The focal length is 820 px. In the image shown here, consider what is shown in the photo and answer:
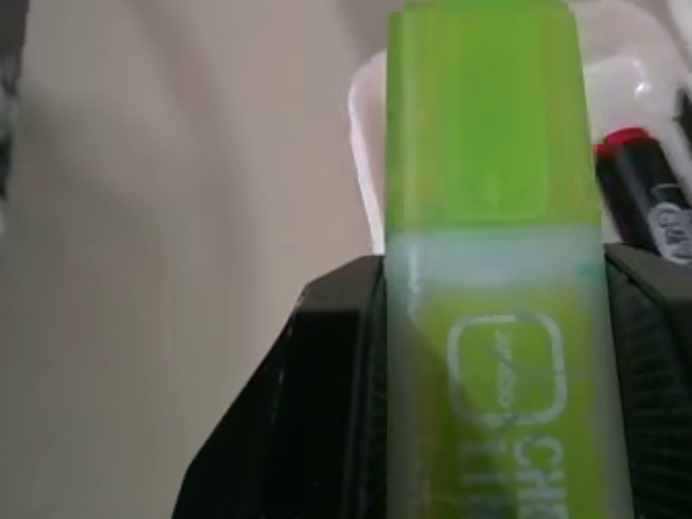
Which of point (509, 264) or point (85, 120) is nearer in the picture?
point (509, 264)

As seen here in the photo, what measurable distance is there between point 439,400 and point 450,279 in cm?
1.3

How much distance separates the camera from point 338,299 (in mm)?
85

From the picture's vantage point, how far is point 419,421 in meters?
0.08

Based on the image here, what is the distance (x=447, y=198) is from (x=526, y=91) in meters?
0.02

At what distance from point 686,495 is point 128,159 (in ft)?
0.71

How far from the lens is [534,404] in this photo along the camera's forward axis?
0.08 meters

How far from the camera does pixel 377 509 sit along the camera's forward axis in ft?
0.24

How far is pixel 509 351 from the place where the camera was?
0.08 metres

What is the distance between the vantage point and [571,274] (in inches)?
3.36

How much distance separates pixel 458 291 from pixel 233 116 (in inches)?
7.16

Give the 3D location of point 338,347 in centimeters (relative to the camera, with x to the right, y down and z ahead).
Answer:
(-0.1, 0.8, 7.6)

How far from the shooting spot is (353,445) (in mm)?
65

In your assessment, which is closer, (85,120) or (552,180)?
(552,180)

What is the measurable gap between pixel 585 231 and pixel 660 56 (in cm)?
16.3

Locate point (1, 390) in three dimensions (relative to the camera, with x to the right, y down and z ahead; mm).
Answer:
(-90, 34, 225)

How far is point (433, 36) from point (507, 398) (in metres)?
0.05

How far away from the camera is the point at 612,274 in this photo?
0.09m

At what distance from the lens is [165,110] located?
261 millimetres

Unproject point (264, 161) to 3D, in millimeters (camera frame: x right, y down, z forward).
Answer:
(-24, -29, 246)

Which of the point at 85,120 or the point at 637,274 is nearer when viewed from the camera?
the point at 637,274
